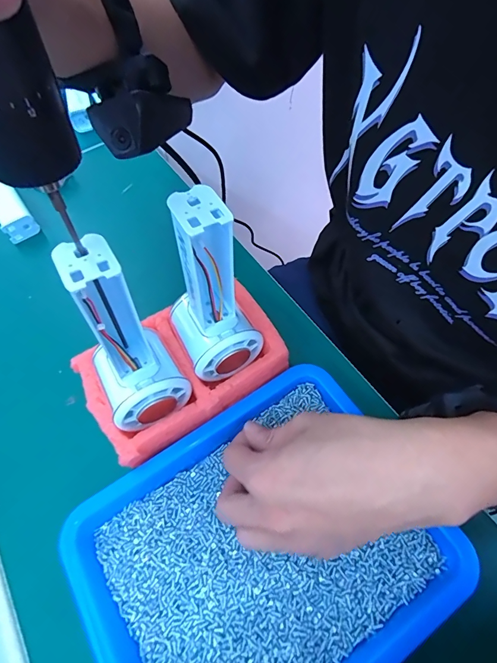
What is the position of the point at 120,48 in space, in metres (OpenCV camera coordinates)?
(-0.066, -0.147, 0.194)

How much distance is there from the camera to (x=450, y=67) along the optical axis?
20.3cm

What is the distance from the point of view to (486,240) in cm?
24.9

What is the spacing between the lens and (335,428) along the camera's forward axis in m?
0.201

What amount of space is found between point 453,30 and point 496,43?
0.023 metres

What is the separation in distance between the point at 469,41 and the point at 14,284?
0.438 meters

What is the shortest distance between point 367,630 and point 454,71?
12.70 inches

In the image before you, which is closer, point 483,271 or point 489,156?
point 489,156

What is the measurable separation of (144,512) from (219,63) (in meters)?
0.328

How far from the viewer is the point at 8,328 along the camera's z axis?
1.260ft

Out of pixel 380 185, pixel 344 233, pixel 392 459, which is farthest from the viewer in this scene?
pixel 344 233

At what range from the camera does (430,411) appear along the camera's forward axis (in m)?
0.246

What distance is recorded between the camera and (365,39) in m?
0.218

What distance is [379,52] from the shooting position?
21.8cm

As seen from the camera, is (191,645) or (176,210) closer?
(176,210)

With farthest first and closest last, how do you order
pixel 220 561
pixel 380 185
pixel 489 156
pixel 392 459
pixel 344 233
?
pixel 344 233 > pixel 380 185 > pixel 220 561 > pixel 489 156 > pixel 392 459

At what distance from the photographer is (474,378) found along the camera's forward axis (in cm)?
32.4

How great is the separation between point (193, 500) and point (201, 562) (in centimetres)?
3.8

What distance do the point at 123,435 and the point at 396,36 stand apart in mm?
294

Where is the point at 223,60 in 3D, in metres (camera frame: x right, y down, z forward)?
(-0.018, -0.198, 0.272)

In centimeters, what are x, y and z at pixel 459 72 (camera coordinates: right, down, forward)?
(11.4, -14.0, 20.2)

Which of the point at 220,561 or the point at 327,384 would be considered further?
the point at 327,384

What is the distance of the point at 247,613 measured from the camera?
23.1cm
